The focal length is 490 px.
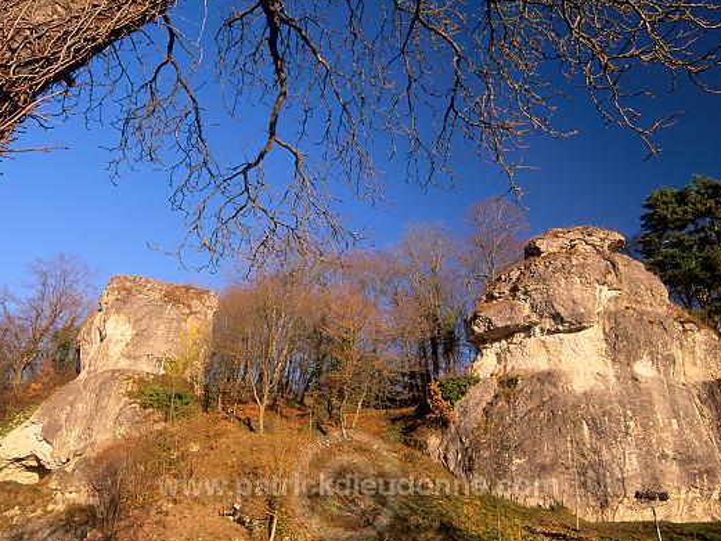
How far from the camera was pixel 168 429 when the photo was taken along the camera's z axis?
17100 millimetres

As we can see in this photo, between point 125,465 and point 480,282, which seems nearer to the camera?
point 125,465

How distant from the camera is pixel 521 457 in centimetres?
1423

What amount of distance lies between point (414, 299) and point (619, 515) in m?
14.3

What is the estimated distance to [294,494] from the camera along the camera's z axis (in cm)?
1303

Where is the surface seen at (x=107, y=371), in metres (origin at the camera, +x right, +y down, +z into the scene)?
(-9.84, 3.93, 19.16)

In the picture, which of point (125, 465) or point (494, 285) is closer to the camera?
point (125, 465)

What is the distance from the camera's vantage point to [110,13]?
6.18 feet

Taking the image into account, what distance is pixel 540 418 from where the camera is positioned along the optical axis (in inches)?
587

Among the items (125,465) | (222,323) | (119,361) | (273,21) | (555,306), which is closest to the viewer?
(273,21)

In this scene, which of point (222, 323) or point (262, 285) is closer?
point (262, 285)

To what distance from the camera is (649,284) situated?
1747cm

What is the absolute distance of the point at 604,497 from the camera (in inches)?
523

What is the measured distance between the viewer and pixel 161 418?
18.0 meters

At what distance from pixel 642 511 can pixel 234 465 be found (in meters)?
11.5

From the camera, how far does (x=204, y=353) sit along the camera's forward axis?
21.7 m

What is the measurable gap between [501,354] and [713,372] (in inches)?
256

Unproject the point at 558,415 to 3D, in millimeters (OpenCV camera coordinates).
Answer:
(5936, 4367, 14775)

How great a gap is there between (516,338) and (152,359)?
14.2 m

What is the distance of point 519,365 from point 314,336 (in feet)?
33.3

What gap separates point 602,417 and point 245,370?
14.6m

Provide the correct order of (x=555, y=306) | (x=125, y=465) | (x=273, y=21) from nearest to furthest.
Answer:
1. (x=273, y=21)
2. (x=125, y=465)
3. (x=555, y=306)

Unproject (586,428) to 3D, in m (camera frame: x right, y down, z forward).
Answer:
(6.57, 4.61, 14.35)
